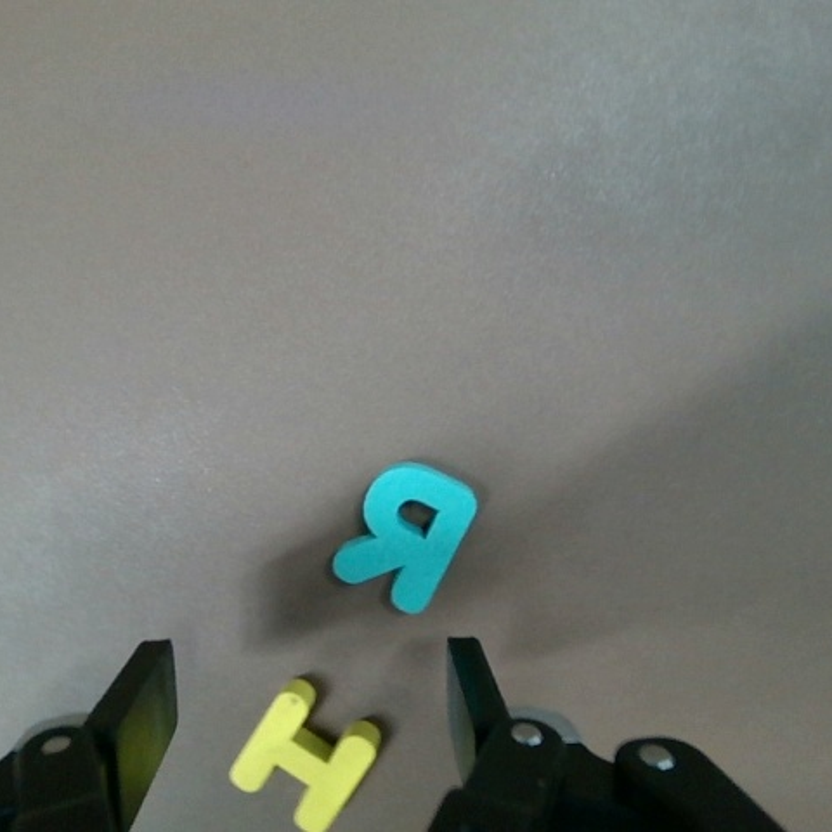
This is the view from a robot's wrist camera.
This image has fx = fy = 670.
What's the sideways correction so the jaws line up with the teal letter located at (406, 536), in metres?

0.024 metres right

